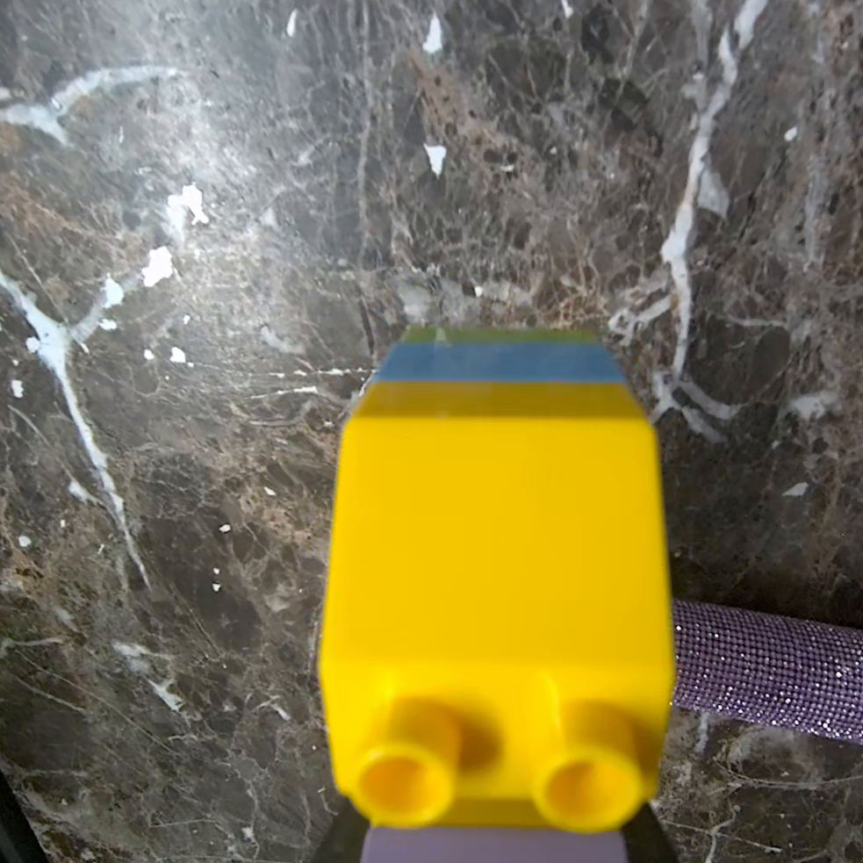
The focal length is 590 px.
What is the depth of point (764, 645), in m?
0.213
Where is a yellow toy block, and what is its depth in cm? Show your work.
Location: (500, 611)
Edge pixels: (328, 575), (667, 585)
Size in pixels = sqrt((667 - 328)^2 + (585 - 575)^2) = 339 px
True size: about 3.0 cm
Depth = focal length * true size / size in pixels = 590 * 3.0 / 339 = 5.2 cm
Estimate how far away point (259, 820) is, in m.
0.323
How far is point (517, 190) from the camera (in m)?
0.181
